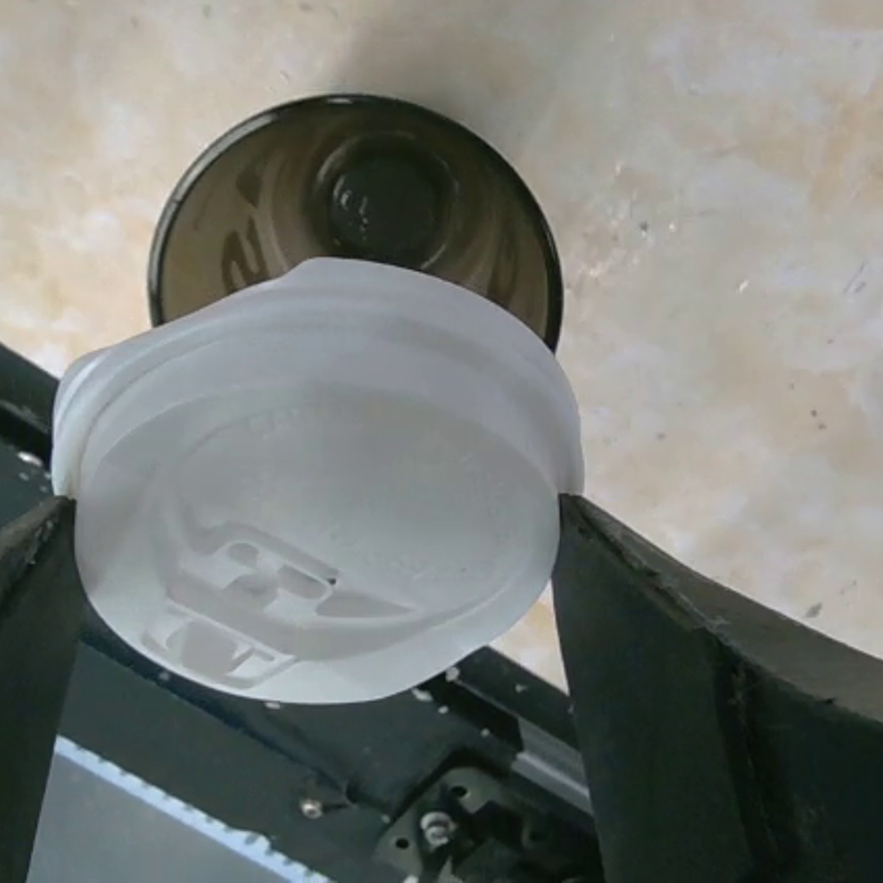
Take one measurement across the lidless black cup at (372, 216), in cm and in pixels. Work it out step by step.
Actual span ≈ 7.7 cm
Opposite edges: (168, 203), (545, 227)
Span in the image = √((545 - 168)² + (227 - 203)²) = 378 px
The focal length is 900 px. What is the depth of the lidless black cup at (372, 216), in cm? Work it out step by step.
Distance from the camera = focal length × actual span / span in the image = 900 × 7.7 / 378 = 18.3 cm
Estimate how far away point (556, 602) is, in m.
0.14
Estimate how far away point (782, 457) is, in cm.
29.6
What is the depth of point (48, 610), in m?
0.12
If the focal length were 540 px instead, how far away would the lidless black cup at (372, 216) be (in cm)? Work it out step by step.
Distance from the camera = focal length × actual span / span in the image = 540 × 7.7 / 378 = 11.0 cm
